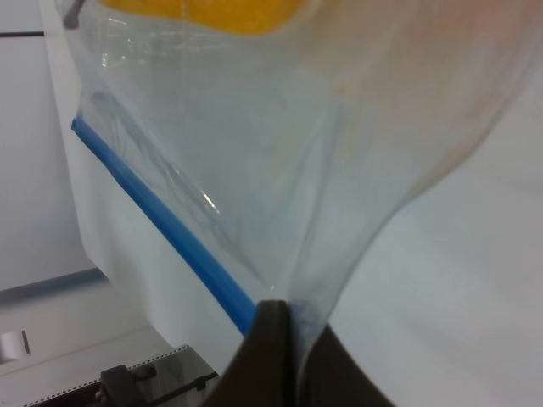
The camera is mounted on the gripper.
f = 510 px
distance camera the spot at (402, 377)
Measure in mm. Reply in plain English.
Answer:
Measured from the camera, the spot at (402, 377) is 199 millimetres away.
How far from the camera would you say the spot at (132, 278) is in mm? Reply in plain English.
Answer:
The z-distance from the camera to the spot at (132, 278) is 563 millimetres.
depth of the spot at (158, 319)
Measure in mm. Reply in plain English.
Answer:
Looking through the camera, the spot at (158, 319) is about 507 millimetres away.
How much distance lies between the spot at (532, 371) and the spot at (366, 379), point to point in mm? Reply in plain English.
Answer:
The straight-line distance between the spot at (532, 371) and the spot at (366, 379) is 92 millimetres.
Distance of the spot at (366, 379) from the lens in mm? Reply in plain English.
Answer:
The depth of the spot at (366, 379) is 84 millimetres.
camera distance: the spot at (532, 371) less than the spot at (383, 323)? Yes or no?
Answer:
Yes
Check whether the distance from the camera to the spot at (52, 377) is below 2500 millimetres. Yes or no?
Answer:
Yes
